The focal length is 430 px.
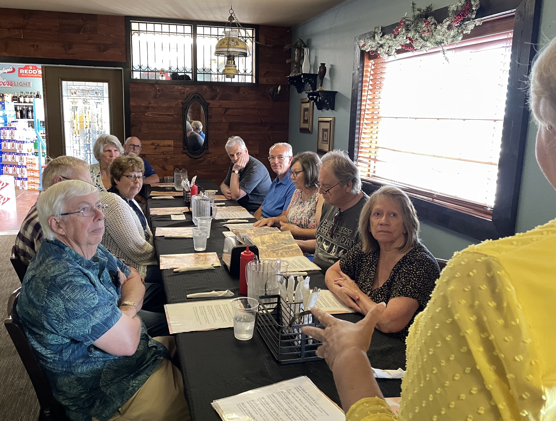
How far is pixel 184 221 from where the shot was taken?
3100mm

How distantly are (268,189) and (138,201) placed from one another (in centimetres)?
142

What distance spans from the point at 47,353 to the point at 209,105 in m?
4.91

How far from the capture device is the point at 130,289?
1892mm

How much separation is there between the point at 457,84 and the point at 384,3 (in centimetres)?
130

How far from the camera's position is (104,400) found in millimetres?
1371

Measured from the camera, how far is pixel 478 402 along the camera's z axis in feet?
1.64

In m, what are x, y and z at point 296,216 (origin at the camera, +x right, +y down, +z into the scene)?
(0.14, 0.04, 3.13)

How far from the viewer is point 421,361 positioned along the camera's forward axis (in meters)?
0.55

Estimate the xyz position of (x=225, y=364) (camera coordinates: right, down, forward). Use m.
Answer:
(-0.15, 0.44, 1.22)

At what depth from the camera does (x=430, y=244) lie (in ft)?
10.4

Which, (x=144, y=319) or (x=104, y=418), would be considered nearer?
(x=104, y=418)

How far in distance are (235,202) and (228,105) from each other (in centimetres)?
230

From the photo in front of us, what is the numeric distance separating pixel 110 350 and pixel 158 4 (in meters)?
4.48

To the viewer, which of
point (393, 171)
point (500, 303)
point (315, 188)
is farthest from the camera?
point (393, 171)

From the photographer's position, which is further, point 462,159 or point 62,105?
point 62,105

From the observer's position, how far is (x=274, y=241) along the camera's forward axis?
250cm

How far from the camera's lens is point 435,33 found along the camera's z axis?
111 inches

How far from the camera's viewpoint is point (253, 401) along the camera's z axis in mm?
1053

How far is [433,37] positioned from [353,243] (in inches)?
62.7

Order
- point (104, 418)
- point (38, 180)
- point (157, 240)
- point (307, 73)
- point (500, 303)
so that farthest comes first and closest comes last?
point (38, 180)
point (307, 73)
point (157, 240)
point (104, 418)
point (500, 303)

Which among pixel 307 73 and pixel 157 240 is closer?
pixel 157 240

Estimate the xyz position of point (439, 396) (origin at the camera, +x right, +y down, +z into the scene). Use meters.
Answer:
(0.20, 0.23, 0.52)
